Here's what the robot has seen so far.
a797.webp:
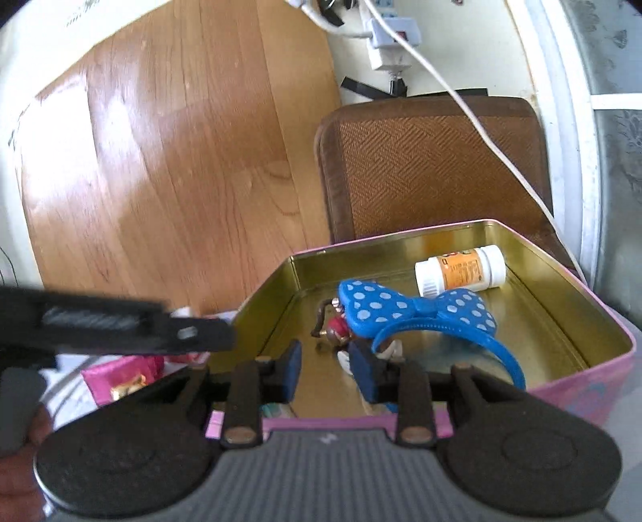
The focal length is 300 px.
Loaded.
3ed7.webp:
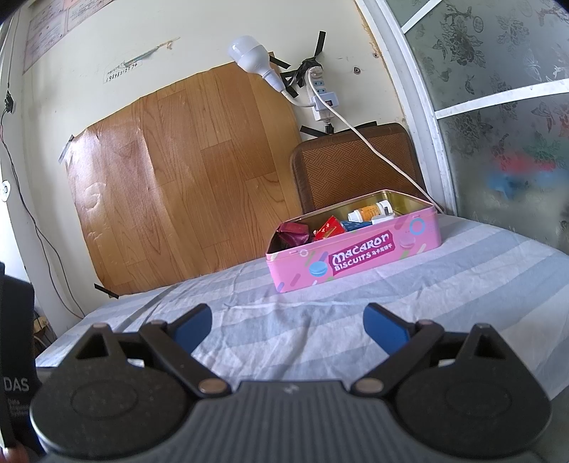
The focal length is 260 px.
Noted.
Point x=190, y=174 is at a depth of 26.5 inches.
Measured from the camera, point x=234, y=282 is 22.9 inches away.
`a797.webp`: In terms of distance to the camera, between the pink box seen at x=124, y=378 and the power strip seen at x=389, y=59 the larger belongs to the power strip.
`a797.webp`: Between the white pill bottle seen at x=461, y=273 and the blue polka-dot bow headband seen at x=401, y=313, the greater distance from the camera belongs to the white pill bottle.
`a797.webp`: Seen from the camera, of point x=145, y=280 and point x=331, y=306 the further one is point x=145, y=280.
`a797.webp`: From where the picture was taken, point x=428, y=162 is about 14.6 inches away.
